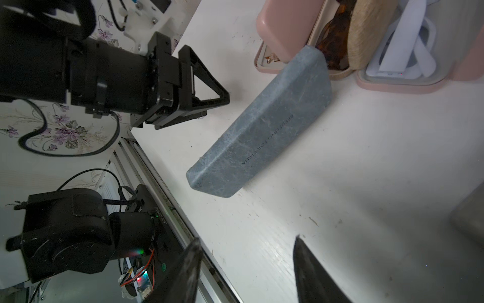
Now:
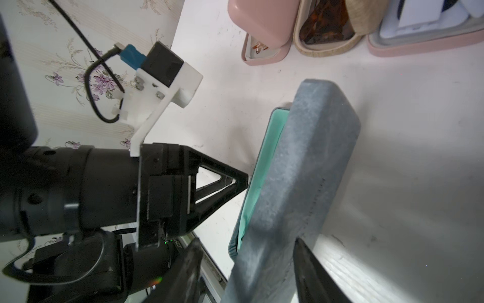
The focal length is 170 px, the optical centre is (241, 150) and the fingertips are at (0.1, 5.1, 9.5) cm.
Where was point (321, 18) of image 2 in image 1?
[326, 49]
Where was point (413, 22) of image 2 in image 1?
[388, 69]
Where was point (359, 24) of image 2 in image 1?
[353, 61]
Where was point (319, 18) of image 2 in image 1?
[324, 48]
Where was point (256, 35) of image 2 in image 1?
[273, 48]
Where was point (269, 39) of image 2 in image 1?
[283, 54]
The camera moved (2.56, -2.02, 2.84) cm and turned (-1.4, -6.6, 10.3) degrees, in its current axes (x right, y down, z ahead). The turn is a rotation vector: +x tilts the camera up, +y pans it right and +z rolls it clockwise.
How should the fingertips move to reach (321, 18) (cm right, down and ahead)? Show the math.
Same point in image 1: (326, 49)
Lens distortion: small, but non-square pixels can throw off triangulation
Estimated depth ≈ 15.8 cm
Right of the camera ≈ 7.4 cm
Down from the camera ≈ -11.5 cm
From the fingertips = (right, down, depth) − fingertips = (7.4, -11.5, 15.8) − (0.1, 5.1, 9.5) = (7.3, -16.6, 6.3) cm
Between the fingers? no
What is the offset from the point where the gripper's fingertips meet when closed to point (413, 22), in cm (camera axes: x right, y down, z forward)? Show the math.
Same point in image 1: (388, 69)
Lens distortion: small
With the camera's turn undone = (388, 69) rotated by (1.4, 6.6, -10.3) degrees = (408, 24)
Parallax in x = 408 − 413 = -5 px, too small to triangulate
Estimated depth ≈ 11.6 cm
Right of the camera ≈ 11.8 cm
Down from the camera ≈ -8.2 cm
From the fingertips = (right, down, depth) − fingertips = (11.8, -8.2, 11.6) − (0.1, 5.1, 9.5) = (11.7, -13.3, 2.1) cm
Between the fingers? no
